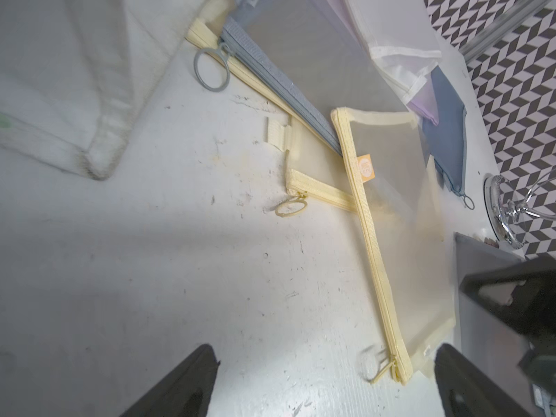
What's the range from the camera to point (333, 190)? Reply in plain English. Answer: It's roughly 20.7 cm from the lens.
is point (233, 140) closer than 44 cm to the camera
Return a boolean. Answer: true
checking depth order, point (301, 211) or point (122, 393) nearer the camera? Reply in plain English. Answer: Point (122, 393) is nearer.
camera to point (269, 179) distance pls
Reply in plain English. Answer: I'd estimate 18.5 cm.
Estimate the real-world distance between point (263, 154) and point (122, 393). Reply in plain English. Answer: About 15.3 cm.
Estimate the camera's range to point (323, 223). Reply in plain English. Answer: About 19.9 cm from the camera.
Point (333, 190) to point (269, 179), how far? Reply in plain English. Answer: About 6.1 cm.
How far from point (233, 140) is point (323, 223)? Reply in plain English. Answer: approx 9.5 cm
